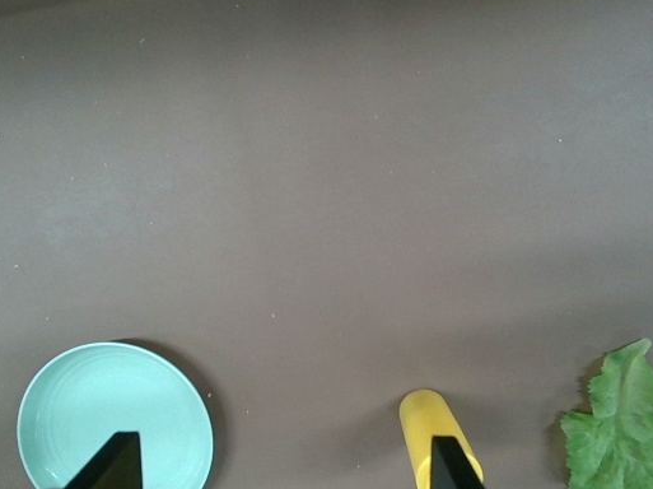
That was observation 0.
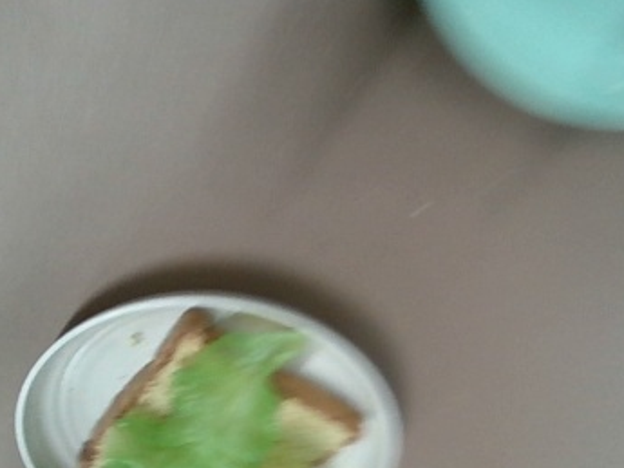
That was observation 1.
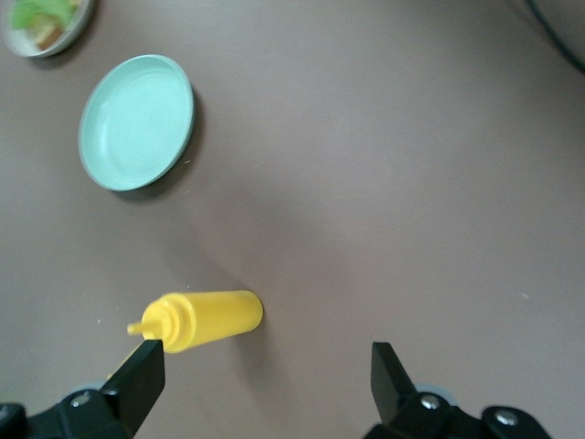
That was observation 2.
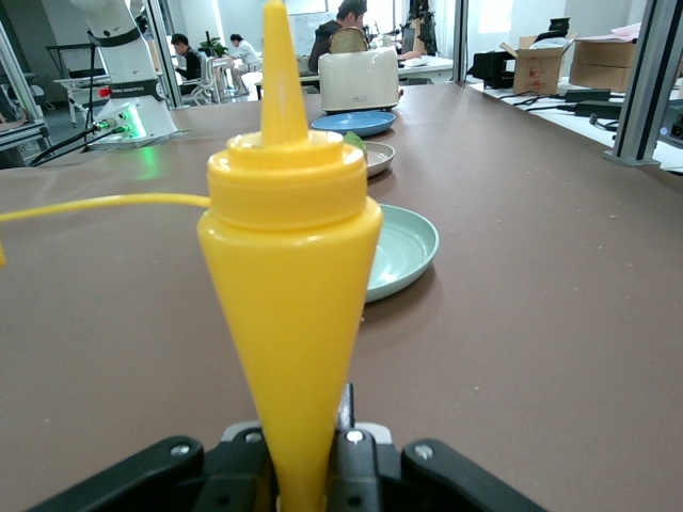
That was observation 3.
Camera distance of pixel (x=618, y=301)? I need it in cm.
32.5cm
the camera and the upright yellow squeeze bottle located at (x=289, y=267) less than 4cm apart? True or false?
False
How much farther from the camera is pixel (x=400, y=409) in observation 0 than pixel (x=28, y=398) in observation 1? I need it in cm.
12.4cm
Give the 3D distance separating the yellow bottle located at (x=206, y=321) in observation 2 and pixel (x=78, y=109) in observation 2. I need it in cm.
47.6cm
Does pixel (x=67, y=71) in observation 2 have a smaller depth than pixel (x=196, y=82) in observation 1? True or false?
False
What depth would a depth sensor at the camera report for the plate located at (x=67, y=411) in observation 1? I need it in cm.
37.4cm
